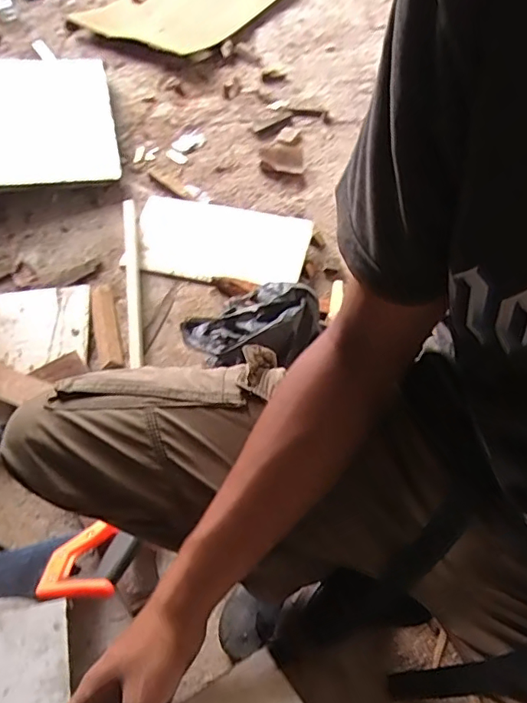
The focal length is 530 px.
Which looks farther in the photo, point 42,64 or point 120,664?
point 42,64

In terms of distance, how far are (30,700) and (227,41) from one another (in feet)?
5.075

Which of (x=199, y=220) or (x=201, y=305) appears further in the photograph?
(x=199, y=220)

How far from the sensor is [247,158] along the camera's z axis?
1251 mm

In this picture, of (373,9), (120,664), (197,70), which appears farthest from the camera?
(373,9)

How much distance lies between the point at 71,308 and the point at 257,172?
0.525m

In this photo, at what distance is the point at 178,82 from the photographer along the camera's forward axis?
4.614 feet

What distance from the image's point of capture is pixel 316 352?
411 millimetres

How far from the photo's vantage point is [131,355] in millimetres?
905

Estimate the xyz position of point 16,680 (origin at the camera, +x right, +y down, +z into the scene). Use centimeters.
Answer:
(-27.8, 36.9, 55.9)

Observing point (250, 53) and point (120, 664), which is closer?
point (120, 664)

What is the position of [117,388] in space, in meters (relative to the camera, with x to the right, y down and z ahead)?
(-0.134, 0.035, 0.488)

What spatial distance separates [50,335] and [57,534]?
1.138 feet

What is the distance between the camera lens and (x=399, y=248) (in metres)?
0.317

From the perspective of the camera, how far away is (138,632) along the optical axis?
0.372 meters

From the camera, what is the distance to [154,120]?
4.351 feet

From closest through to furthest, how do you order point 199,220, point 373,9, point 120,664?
point 120,664 → point 199,220 → point 373,9

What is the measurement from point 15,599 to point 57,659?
9.6cm

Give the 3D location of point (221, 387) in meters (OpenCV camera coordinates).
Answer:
(-0.038, 0.034, 0.482)

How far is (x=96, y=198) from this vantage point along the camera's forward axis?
3.564 ft

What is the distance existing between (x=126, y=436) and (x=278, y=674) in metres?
0.240

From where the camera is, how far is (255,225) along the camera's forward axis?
112.4 cm
